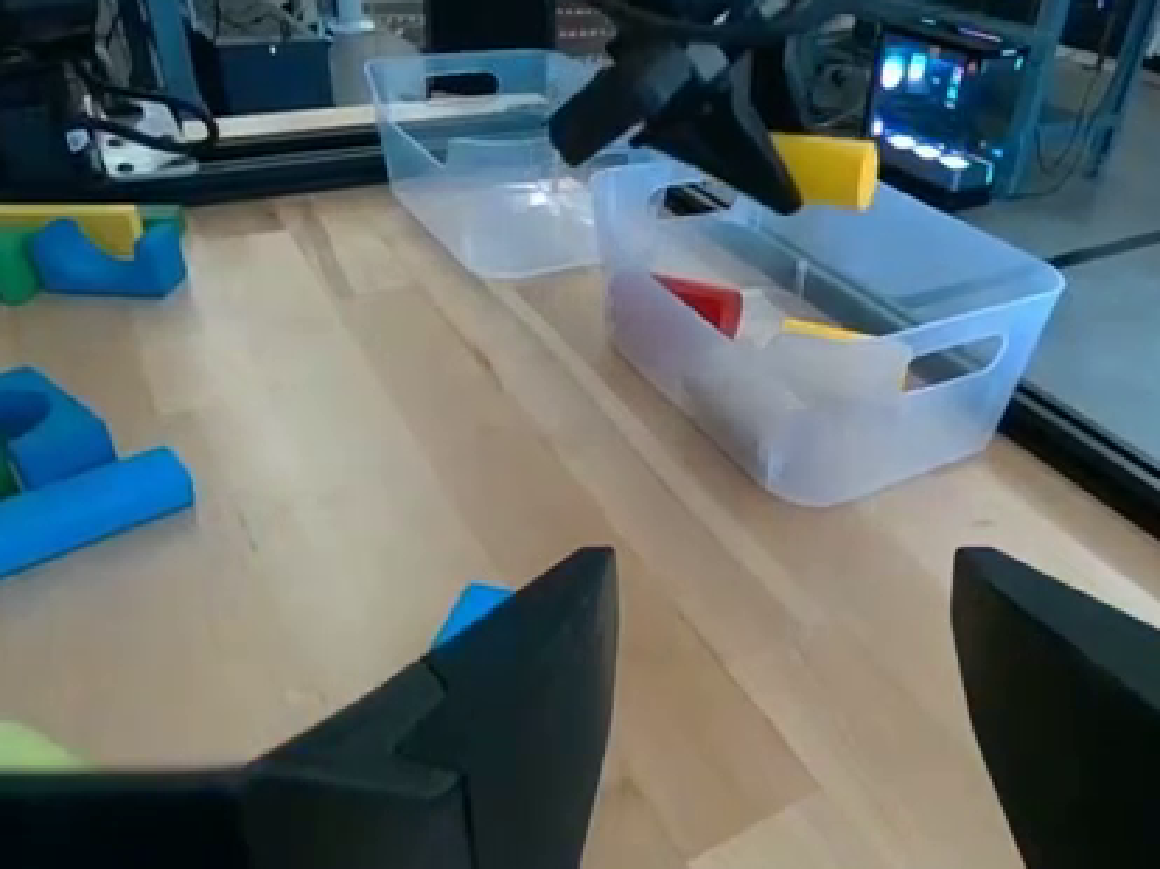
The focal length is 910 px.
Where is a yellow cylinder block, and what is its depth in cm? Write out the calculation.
Location: (827, 172)
Opposite edges: (789, 169), (878, 175)
Apparent size = √((878 - 789)² + (175 - 169)²) = 89 px
Physical size ≈ 4.0 cm
Distance = focal length · physical size / apparent size = 910 · 4.0 / 89 = 40.9 cm
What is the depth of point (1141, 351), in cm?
249.1
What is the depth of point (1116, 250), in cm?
311.0
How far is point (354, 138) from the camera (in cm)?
66.9
